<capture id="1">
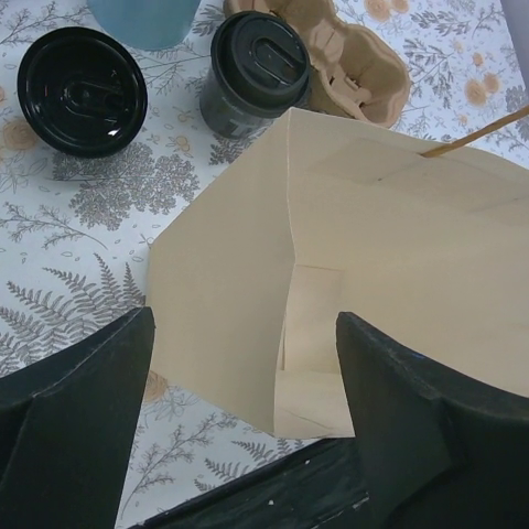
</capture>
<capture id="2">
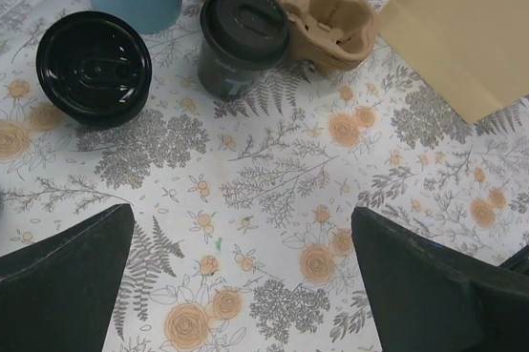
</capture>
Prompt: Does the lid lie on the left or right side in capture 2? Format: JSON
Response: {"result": "left"}

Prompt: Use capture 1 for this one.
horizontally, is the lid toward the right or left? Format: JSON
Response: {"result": "left"}

